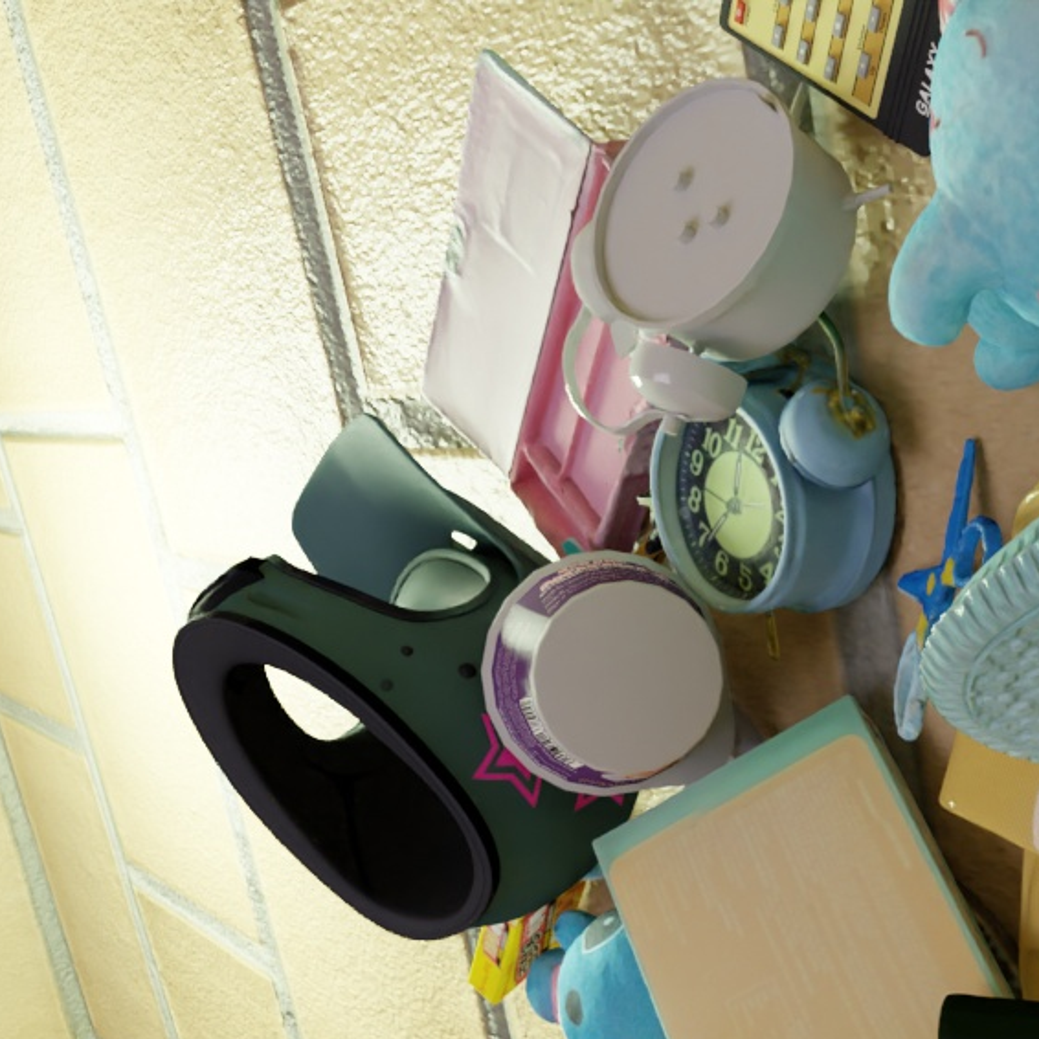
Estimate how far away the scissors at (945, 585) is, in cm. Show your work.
Edges: (974, 439), (905, 740)
True span parallel to the image plane ~ 12.5 cm
Span in the image = sqrt((974 - 905)**2 + (740 - 439)**2) = 309 px
Focal length ~ 1680 px
Depth = focal length * true span / span in the image = 1680 * 12.5 / 309 = 68.0 cm
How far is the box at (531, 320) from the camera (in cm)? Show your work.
Edges: (499, 57), (550, 545)
True span parallel to the image plane ~ 25.3 cm
Span in the image = sqrt((550 - 499)**2 + (545 - 57)**2) = 491 px
Depth = focal length * true span / span in the image = 1680 * 25.3 / 491 = 86.6 cm
